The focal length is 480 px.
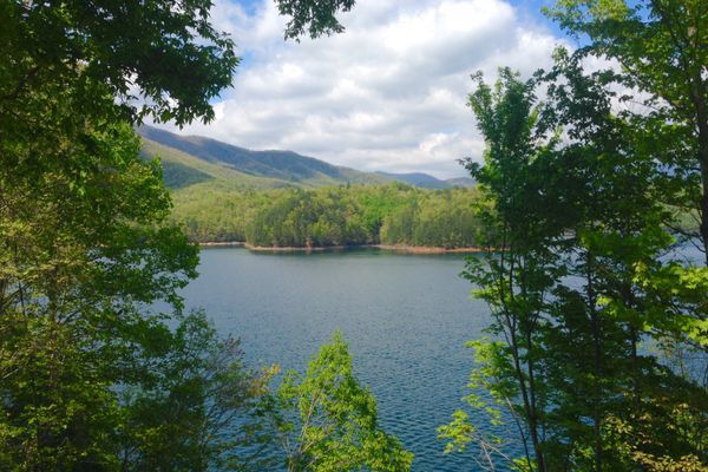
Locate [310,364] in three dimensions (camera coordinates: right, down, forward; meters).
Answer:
(-1.88, 5.59, 20.88)

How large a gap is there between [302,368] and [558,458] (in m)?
30.2

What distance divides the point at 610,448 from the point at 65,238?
58.6 ft

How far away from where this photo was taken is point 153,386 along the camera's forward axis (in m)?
17.1

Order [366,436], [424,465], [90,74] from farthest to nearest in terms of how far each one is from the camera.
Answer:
1. [424,465]
2. [366,436]
3. [90,74]

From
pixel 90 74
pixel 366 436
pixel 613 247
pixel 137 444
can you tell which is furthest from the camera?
pixel 366 436

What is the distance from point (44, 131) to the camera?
20.1ft

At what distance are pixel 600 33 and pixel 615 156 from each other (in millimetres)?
3400

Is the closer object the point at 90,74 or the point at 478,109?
the point at 90,74

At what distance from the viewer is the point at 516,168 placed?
15.8 m

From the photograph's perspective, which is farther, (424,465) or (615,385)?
(424,465)

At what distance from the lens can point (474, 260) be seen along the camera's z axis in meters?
18.3

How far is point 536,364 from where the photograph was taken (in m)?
17.9

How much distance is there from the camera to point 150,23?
7.10m

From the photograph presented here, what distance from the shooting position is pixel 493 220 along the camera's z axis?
57.3 ft

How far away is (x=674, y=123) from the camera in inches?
457

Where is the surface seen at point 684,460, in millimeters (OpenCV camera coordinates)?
(7221, 4904, 10438)

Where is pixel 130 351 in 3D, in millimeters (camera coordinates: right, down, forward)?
(-7777, 4001, 16641)

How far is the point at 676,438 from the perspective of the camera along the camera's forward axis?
1292 centimetres

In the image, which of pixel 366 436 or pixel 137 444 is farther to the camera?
pixel 366 436

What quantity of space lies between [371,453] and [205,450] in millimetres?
6609

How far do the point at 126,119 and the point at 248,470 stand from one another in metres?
16.2

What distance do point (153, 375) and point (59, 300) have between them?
13.1 ft
